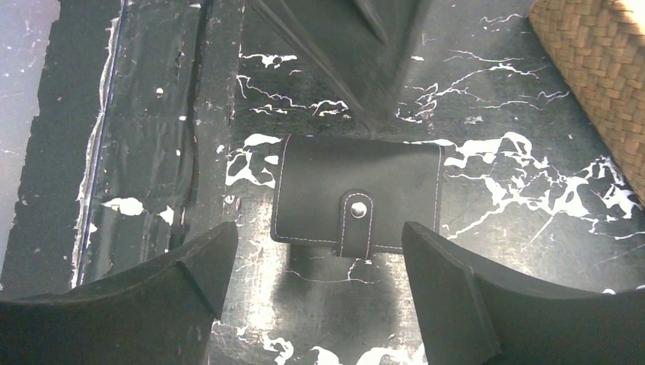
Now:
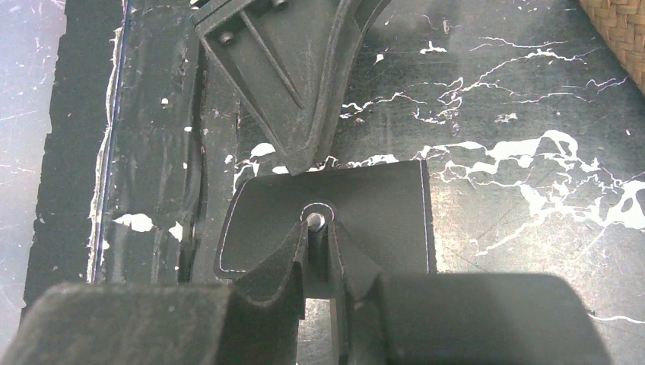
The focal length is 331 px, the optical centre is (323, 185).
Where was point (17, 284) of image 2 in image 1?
out of view
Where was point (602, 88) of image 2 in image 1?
[551, 99]
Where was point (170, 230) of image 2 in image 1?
[161, 214]
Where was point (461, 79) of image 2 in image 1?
[436, 85]
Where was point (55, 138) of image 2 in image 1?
[43, 120]
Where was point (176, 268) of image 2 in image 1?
[166, 251]
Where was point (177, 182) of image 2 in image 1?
[170, 168]
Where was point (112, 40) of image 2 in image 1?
[108, 29]
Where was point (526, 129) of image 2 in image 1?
[490, 130]
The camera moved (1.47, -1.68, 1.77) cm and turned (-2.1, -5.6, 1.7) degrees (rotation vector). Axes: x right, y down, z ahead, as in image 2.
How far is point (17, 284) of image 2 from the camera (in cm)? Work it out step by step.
Same point in image 1: out of view, so can't triangulate
Depth ≈ 24.0 cm
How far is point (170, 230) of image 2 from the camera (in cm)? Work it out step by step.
Same point in image 1: (161, 214)
Lens distortion: small
Corrected for the turn = (161, 214) rotated by (2.1, 5.6, -1.7) degrees = (200, 205)
Parallax in x = 200 - 170 = 30 px
Pixels from centre = 200 - 323 = -123 px
Depth = (focal length × move right - pixels from centre × move ahead) / parallax = (331 × 1.47 - (-123) × 1.77) / 30 = (486.57 - (-217.71)) / 30 = 704.28 / 30 = 23.5 cm
